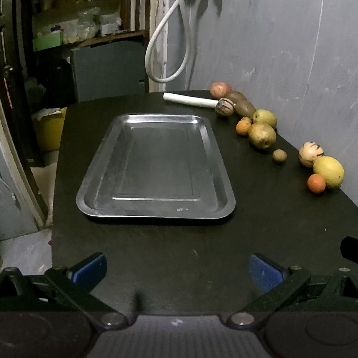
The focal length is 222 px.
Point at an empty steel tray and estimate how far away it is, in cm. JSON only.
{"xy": [156, 167], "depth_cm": 35.4}
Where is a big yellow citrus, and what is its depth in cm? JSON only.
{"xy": [328, 172], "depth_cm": 31.3}
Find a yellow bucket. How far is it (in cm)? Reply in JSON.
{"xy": [51, 129], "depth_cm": 151.0}
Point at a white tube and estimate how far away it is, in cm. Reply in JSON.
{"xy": [189, 100], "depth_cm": 54.7}
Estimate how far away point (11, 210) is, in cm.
95.6
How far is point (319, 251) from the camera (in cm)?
24.7
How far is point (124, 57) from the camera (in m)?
1.028
